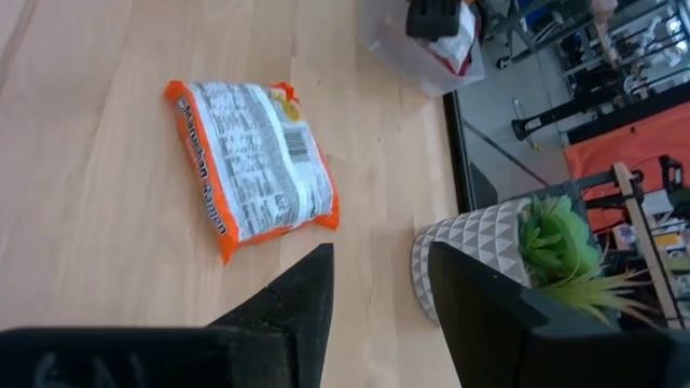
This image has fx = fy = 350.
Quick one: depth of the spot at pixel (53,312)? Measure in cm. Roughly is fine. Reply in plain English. From the viewpoint of this photo, the spot at pixel (53,312) is 18 centimeters away.
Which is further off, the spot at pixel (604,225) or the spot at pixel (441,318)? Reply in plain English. As for the spot at pixel (604,225) and the spot at pixel (441,318), the farther away is the spot at pixel (604,225).
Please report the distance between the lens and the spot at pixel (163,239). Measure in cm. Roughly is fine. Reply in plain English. The spot at pixel (163,239) is at a depth of 23 centimeters.
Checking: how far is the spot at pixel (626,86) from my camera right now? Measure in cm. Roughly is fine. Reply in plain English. The camera sees the spot at pixel (626,86) at a depth of 320 centimeters.
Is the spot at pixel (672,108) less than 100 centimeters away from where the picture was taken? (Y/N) N.
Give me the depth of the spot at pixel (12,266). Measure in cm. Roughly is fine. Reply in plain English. Along the camera's viewing axis, the spot at pixel (12,266) is 18 centimeters out.
